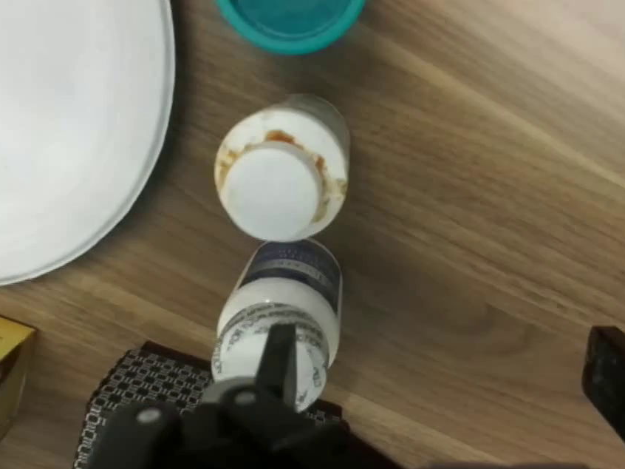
Which half of the photo would a careless crop have to discard to lose the part of the white plate @ x=18, y=87, right or left?
Options: left | right
left
Tapping the white plate @ x=18, y=87 on its right edge sends it which way, toward the centre or away from the centre of the image?
Options: toward the centre | away from the centre
away from the centre
